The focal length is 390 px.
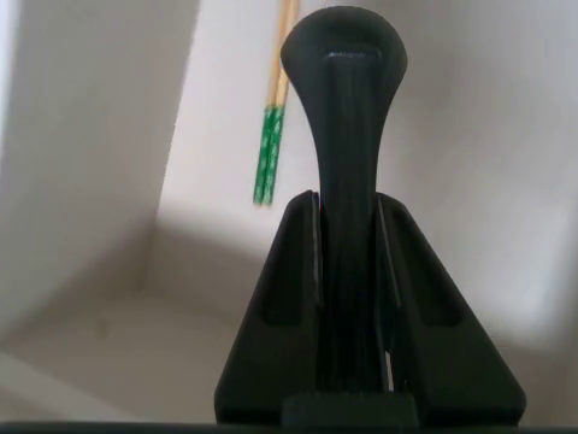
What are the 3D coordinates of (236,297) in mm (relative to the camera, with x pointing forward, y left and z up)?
(324, 42, -65)

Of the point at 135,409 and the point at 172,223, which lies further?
the point at 172,223

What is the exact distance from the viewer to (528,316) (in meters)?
0.263

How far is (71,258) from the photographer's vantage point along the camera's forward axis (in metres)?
0.259

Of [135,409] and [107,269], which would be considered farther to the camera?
[107,269]

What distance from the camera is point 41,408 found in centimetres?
21.2

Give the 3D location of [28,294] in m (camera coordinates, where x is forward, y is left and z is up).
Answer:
(0.237, 0.150, -0.045)

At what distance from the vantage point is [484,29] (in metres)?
0.253

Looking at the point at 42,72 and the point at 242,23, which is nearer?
the point at 42,72

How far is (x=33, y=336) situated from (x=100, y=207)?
87 millimetres

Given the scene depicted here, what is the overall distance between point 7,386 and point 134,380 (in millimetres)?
62

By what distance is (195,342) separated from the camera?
0.950ft

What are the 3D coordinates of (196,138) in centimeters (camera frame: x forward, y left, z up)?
(31.5, 7.2, 6.2)

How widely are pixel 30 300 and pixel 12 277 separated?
0.074 feet

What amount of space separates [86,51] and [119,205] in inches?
4.15

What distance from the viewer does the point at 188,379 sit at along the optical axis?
249 millimetres

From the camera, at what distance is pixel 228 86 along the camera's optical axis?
30.2 cm

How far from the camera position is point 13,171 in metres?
0.205

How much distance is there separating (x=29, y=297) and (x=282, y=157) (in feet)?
0.595

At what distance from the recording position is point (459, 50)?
0.259m

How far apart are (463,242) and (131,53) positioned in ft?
0.829
